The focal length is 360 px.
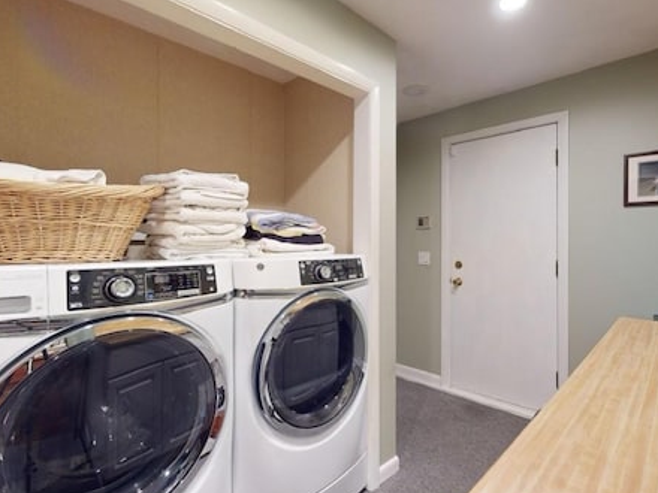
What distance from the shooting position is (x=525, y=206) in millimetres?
2415

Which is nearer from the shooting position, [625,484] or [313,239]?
[625,484]

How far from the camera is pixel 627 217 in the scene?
1.98 m

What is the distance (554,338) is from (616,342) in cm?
133

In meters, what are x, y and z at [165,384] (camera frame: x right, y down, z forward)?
(-0.44, 0.38, 1.07)

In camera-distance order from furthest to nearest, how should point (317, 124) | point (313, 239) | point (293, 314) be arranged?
point (317, 124)
point (313, 239)
point (293, 314)

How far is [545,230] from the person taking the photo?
91.4 inches

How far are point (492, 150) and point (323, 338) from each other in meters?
1.99

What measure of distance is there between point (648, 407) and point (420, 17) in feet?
5.81

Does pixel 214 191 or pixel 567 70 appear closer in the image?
pixel 214 191

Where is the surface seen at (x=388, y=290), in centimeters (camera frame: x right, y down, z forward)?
(32, 23, 188)

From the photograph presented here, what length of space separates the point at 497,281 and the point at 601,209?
0.82 m

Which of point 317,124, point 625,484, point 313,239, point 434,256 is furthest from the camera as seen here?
point 434,256

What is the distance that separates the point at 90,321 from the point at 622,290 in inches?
101

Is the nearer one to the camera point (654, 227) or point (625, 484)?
point (625, 484)

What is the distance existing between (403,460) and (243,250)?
4.89 ft

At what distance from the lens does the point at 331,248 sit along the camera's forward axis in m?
1.64

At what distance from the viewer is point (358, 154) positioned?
70.5 inches

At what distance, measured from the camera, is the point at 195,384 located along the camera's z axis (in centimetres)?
110

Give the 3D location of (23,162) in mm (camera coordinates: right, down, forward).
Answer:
(-1172, -328, 1560)

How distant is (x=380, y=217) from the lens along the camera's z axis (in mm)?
1830

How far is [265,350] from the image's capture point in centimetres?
122

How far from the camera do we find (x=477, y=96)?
2598 mm
